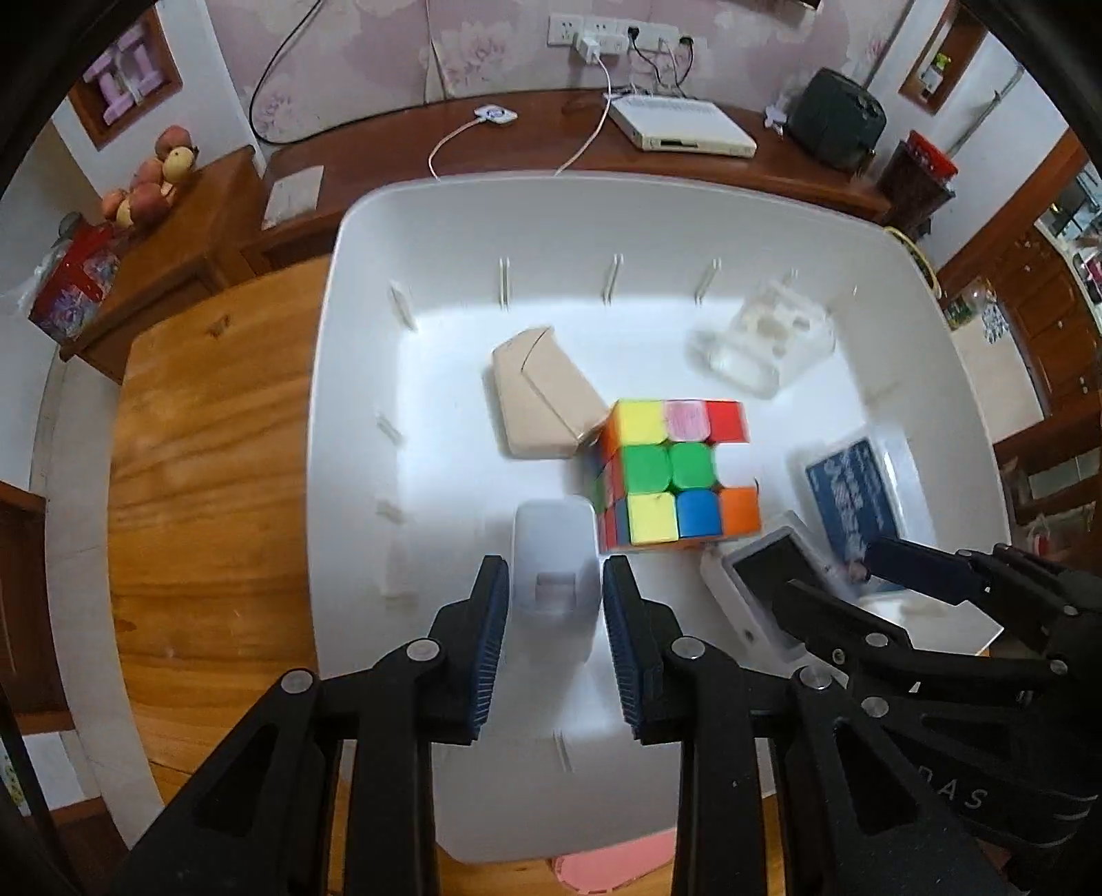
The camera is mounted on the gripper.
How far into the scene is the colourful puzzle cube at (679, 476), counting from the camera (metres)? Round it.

0.15m or so.

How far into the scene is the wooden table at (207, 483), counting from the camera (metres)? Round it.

0.18m or so.

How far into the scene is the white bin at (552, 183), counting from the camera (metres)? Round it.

0.15m or so.

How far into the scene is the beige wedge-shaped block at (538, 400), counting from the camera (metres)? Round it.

0.18m or so.

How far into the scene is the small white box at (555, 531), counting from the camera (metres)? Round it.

0.13m or so.

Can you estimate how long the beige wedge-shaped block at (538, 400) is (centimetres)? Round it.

Roughly 6cm at its longest.

